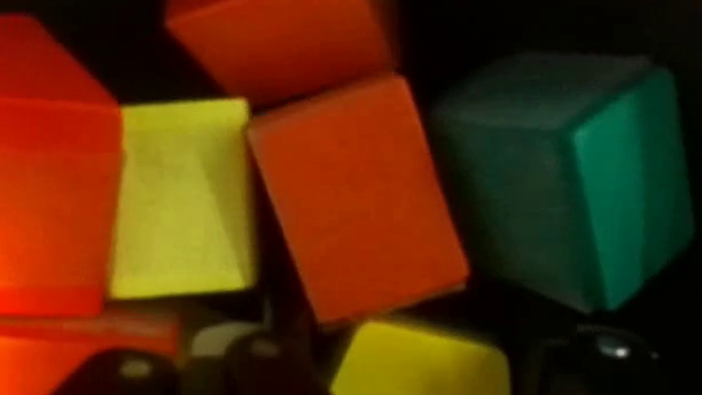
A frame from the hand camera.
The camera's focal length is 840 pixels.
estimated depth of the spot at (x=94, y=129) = 13.3 cm.
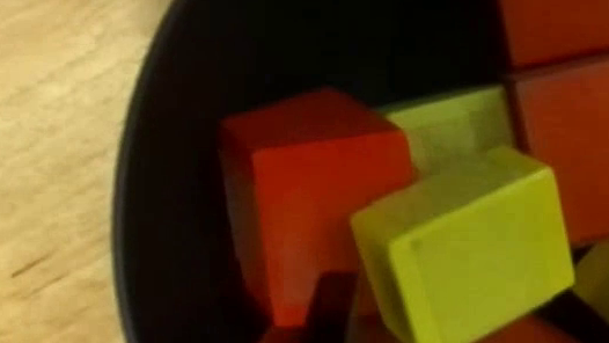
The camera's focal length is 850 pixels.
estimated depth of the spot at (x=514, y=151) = 16.9 cm.
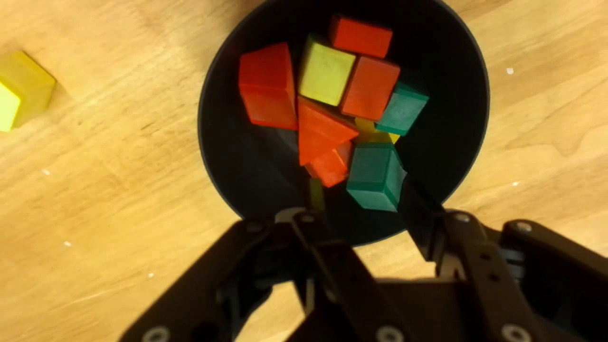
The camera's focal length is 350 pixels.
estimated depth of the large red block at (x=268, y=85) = 20.2 cm.
